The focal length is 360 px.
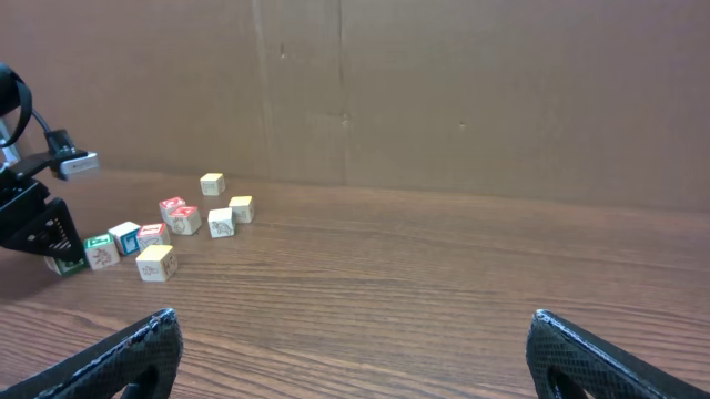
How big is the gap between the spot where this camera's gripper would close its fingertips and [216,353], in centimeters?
27.4

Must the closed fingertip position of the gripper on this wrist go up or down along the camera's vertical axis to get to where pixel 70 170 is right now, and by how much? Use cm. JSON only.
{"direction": "up", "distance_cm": 6.7}

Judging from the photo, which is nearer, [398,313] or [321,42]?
[398,313]

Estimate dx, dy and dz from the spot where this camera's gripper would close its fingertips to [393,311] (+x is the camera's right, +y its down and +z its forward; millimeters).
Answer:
(42, 79, 265)

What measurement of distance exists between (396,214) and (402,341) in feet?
0.81

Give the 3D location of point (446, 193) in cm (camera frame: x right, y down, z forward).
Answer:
(16.1, -0.8, 61.2)

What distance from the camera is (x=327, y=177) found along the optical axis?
0.66 meters

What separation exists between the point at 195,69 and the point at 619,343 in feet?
2.32

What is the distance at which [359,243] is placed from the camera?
47.6 cm

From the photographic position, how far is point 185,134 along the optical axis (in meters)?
0.70

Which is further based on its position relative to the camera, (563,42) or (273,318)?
(563,42)

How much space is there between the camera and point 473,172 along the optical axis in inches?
23.22

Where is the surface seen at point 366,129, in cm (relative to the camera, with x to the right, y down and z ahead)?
(2.5, -11.5, 60.3)

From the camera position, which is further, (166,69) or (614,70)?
(166,69)

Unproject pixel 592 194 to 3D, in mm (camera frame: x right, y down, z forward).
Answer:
(378, -5, 560)

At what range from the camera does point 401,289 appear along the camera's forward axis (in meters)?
0.39

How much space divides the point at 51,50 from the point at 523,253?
3.063 feet

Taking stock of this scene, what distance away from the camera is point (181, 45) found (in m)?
0.63

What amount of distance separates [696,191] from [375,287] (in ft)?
1.66

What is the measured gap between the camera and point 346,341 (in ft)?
1.07

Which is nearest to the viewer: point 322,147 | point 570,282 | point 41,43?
point 570,282

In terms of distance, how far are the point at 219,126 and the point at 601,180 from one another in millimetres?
654

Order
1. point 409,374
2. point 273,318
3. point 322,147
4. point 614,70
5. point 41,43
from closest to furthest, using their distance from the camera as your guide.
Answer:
point 409,374 → point 273,318 → point 614,70 → point 322,147 → point 41,43

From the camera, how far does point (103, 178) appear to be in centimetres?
71.5

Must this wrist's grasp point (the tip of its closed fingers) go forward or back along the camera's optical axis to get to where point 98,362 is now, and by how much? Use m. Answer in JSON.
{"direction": "back", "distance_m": 0.029}

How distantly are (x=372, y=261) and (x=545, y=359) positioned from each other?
0.36m

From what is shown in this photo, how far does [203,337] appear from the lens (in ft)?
1.10
